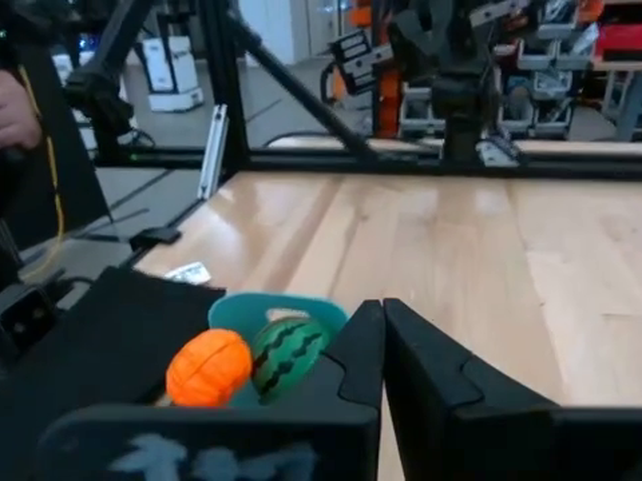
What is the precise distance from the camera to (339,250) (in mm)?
480

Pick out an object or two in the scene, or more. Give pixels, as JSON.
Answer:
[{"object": "tupperware", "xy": [264, 319]}]

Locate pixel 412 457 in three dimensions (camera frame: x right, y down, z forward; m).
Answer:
(0.016, 0.038, 0.076)

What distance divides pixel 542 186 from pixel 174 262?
1.614ft

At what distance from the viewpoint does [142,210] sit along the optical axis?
8.391ft

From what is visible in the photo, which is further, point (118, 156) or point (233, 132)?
point (118, 156)

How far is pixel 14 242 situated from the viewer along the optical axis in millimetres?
2164

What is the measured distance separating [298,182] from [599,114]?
130.71 inches

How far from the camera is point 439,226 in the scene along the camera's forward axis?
0.513 metres

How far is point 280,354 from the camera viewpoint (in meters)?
0.272

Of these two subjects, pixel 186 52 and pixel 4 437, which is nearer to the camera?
pixel 4 437

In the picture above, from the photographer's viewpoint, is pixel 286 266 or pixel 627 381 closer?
pixel 627 381

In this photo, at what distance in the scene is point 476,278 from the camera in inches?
16.37

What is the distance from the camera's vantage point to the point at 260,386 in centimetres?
28.0

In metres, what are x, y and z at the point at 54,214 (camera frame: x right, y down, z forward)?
(-1.410, -0.137, 2.331)

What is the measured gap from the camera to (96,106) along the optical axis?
0.703 metres

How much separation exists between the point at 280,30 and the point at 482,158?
14.561 feet

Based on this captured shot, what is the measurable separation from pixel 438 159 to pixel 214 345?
503mm
